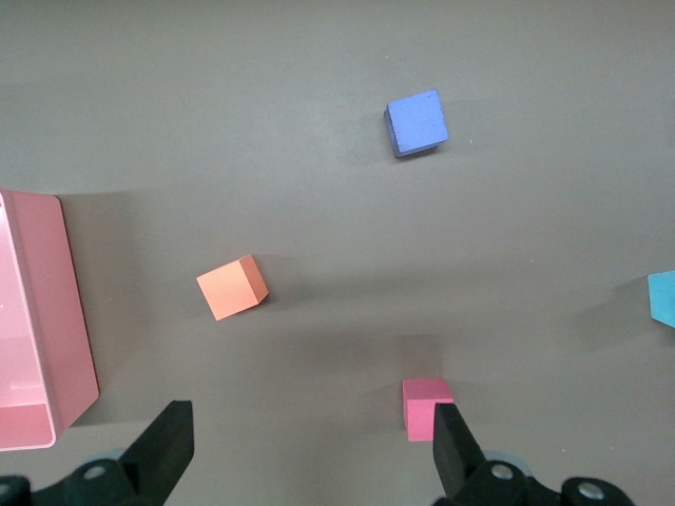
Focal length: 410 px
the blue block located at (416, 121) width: 64 mm
